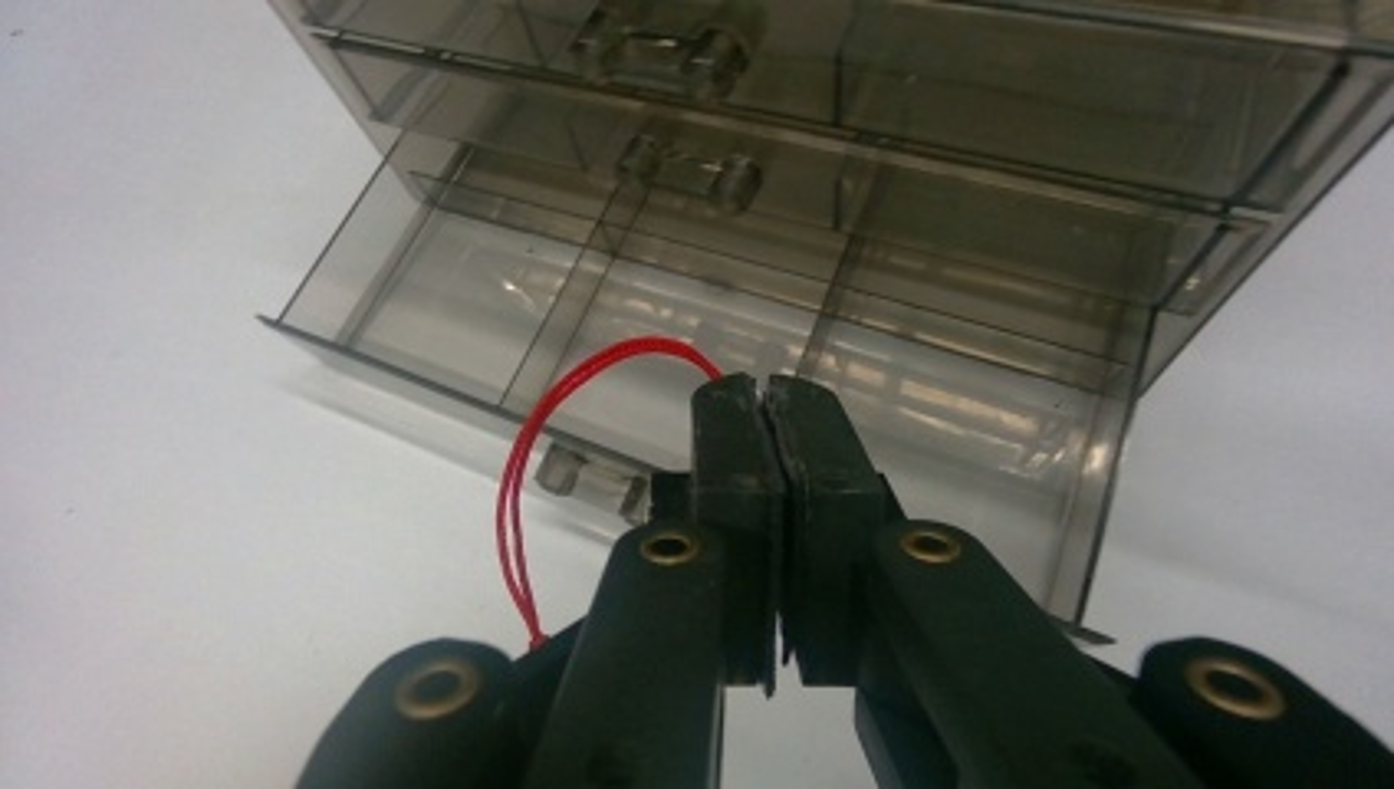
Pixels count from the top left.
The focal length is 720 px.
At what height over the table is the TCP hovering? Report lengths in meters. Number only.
0.078
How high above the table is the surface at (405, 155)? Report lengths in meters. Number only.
0.029
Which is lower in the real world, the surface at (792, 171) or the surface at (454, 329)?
surface at (454, 329)
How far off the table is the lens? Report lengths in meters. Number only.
0.182
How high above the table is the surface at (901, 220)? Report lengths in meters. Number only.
0.049
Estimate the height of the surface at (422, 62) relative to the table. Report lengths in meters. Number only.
0.068
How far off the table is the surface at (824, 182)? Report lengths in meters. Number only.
0.055
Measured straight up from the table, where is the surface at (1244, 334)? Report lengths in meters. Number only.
0.000
